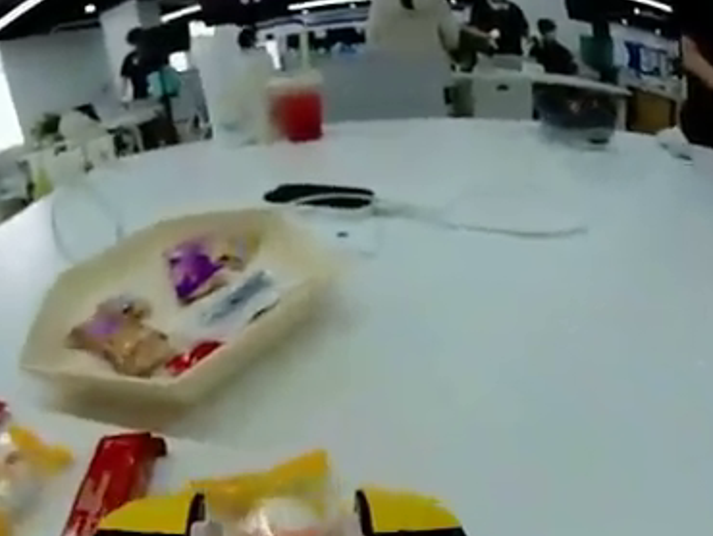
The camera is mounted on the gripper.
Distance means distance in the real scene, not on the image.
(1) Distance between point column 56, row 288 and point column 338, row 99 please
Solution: about 133.4 cm
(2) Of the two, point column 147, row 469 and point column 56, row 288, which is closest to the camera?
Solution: point column 147, row 469
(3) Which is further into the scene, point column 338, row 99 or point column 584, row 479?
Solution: point column 338, row 99
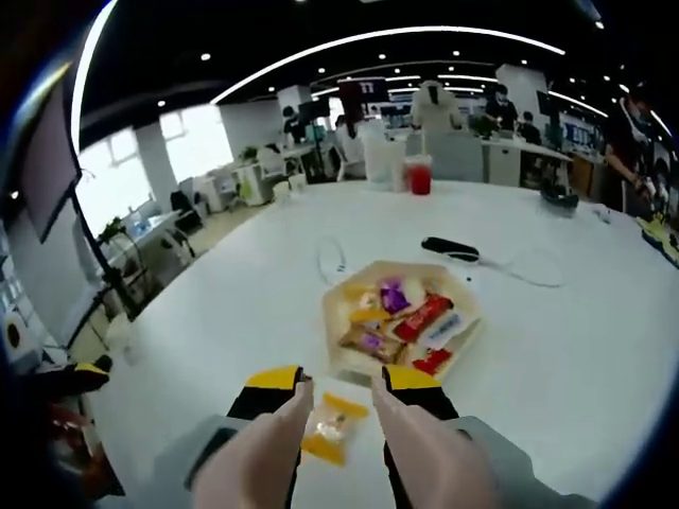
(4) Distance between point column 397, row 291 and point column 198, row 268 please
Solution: about 54.7 cm
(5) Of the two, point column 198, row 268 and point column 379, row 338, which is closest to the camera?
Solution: point column 379, row 338
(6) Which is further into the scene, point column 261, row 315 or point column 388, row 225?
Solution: point column 388, row 225
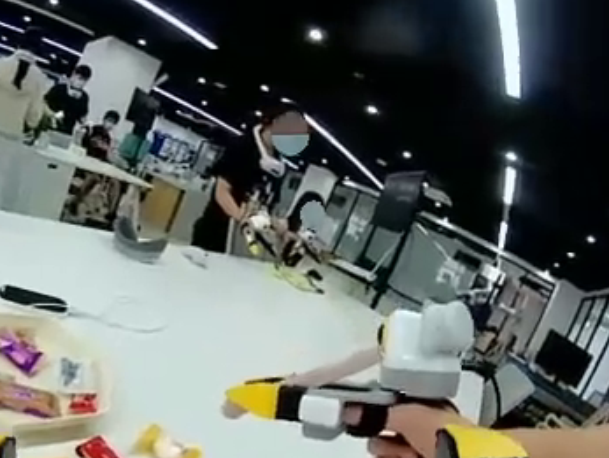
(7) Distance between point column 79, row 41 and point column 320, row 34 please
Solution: about 407.9 cm
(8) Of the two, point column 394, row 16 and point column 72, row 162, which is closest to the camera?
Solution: point column 72, row 162
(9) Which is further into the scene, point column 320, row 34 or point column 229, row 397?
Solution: point column 320, row 34
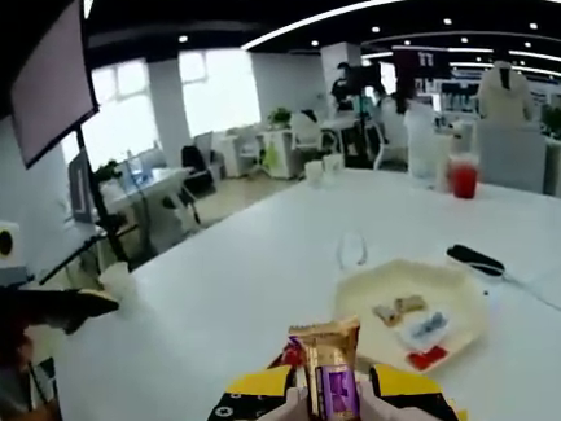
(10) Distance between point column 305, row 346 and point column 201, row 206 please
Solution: about 387.3 cm
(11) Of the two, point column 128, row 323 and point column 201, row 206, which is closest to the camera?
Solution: point column 128, row 323
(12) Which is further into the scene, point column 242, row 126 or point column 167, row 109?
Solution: point column 242, row 126
